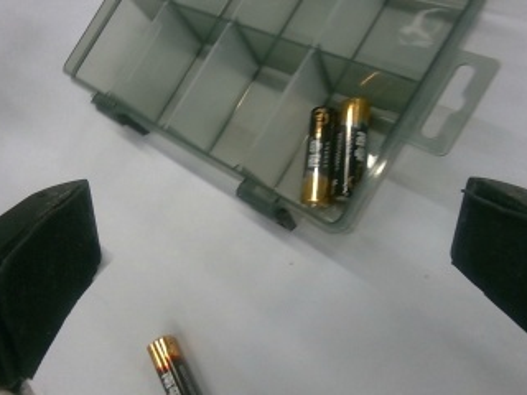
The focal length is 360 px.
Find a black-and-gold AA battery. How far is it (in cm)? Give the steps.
Pixel: (175, 369)
Endpoints: (158, 375), (185, 363)
Size in pixels = √((185 - 158)² + (375 - 363)²) = 30 px
True size ≈ 1.4 cm
Depth = focal length × true size / size in pixels = 360 × 1.4 / 30 = 16.8 cm
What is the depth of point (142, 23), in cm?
23.6
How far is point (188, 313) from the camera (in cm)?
19.6
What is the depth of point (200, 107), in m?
0.187
